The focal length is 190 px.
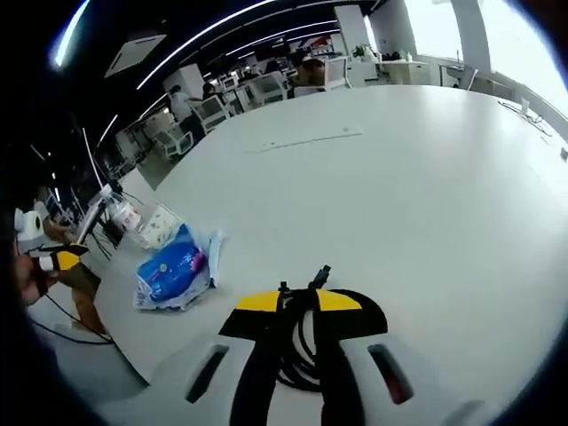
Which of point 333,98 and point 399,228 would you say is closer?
point 399,228

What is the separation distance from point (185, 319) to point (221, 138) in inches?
27.50

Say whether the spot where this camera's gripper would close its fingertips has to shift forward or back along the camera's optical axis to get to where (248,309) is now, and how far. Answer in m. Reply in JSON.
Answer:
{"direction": "back", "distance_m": 0.047}

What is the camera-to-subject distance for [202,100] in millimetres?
2347

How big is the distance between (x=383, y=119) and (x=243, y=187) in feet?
1.315

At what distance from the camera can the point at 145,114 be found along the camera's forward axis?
3.695m

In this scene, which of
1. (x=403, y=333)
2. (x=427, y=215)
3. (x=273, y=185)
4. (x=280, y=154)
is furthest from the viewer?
(x=280, y=154)

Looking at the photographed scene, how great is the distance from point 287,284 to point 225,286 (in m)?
0.085

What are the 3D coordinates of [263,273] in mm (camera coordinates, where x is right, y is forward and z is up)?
(-35, 216, -80)

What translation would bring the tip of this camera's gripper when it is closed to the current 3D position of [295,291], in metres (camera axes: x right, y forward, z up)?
(-0.008, 0.052, -0.031)

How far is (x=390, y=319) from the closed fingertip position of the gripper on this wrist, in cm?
9.4

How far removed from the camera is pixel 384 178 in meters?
0.266

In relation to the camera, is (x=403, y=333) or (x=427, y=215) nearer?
(x=403, y=333)

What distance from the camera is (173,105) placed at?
2.623 meters

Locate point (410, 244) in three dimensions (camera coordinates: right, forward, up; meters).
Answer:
(0.135, 0.180, -0.041)

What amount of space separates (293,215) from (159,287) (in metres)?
0.242

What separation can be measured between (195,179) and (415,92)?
36.08 inches

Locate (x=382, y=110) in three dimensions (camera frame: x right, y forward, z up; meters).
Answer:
(0.277, 0.468, 0.298)

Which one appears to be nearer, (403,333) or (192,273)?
(403,333)

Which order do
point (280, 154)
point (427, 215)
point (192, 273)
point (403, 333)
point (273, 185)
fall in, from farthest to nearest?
point (280, 154) → point (273, 185) → point (192, 273) → point (427, 215) → point (403, 333)

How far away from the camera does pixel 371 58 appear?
6.709 feet

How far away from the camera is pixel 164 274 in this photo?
0.756 feet

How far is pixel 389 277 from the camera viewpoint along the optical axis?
6.49 inches

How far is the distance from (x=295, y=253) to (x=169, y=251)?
202mm

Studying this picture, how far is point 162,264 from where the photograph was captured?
24.1 centimetres

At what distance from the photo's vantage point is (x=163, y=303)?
0.207 meters

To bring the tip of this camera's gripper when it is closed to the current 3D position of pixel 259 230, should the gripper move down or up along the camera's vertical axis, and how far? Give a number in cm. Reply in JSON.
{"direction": "up", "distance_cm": 2.3}
